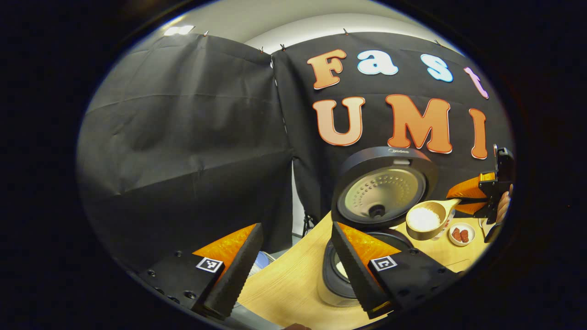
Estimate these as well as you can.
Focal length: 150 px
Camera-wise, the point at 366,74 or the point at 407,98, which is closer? the point at 407,98
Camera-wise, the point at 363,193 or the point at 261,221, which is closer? the point at 363,193
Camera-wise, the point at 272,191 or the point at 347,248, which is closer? the point at 347,248
